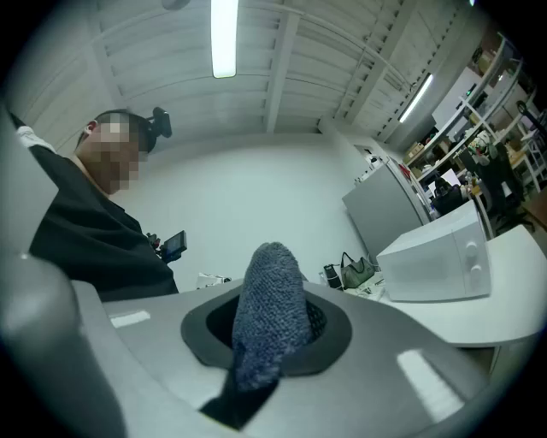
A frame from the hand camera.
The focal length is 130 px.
Can you tell me which is farther away, the point at (273, 103) or the point at (332, 127)? -> the point at (332, 127)
The point at (221, 175) and the point at (332, 127): distance, in centimetres? -> roughly 162.2 cm
Distance between the point at (341, 224) and the point at (380, 294) please
Report lengths in centimetres. -> roughly 69.4 cm
